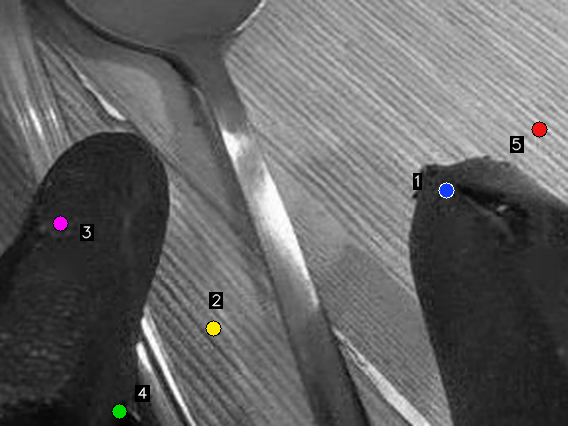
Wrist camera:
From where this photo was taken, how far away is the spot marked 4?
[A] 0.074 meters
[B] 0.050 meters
A
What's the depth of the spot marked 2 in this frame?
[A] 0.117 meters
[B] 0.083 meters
A
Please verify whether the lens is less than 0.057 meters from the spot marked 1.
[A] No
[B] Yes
A
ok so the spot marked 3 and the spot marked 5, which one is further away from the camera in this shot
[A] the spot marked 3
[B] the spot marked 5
B
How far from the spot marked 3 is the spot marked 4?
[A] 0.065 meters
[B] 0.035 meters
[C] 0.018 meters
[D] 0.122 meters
C
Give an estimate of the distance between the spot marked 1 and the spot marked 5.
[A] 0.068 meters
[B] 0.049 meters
B
